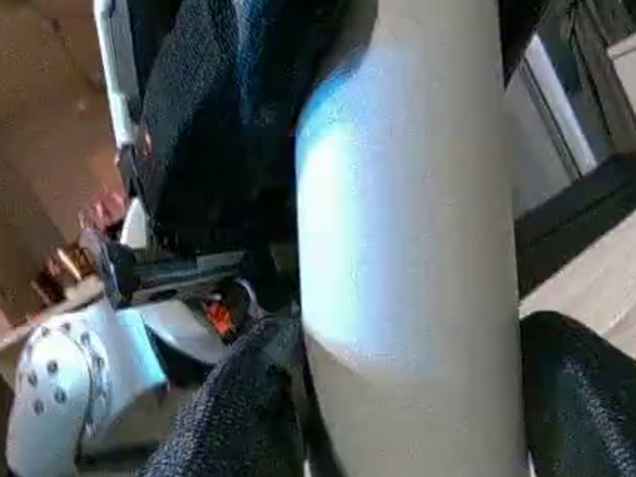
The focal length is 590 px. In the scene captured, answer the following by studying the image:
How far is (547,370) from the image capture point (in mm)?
87

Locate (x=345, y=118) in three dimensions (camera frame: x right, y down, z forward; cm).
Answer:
(0.4, -1.9, 9.5)

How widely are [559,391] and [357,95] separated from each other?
5.5 cm

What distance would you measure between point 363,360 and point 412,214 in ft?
0.077

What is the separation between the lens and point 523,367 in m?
0.094

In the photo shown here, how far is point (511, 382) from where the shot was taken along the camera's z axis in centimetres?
9.1

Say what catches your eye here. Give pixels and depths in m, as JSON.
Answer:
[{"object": "leg", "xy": [409, 294], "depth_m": 0.089}]

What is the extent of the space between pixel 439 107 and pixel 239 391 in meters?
0.052

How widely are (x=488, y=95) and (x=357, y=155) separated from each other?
23mm

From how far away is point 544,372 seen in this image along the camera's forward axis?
8.8 cm

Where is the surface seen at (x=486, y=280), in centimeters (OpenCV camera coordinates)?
(2.7, 0.7, 9.1)

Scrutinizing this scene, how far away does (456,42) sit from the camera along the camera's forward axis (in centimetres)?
9.4

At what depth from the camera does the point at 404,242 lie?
8.9 cm

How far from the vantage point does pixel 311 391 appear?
0.314ft

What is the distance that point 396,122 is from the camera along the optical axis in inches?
3.60
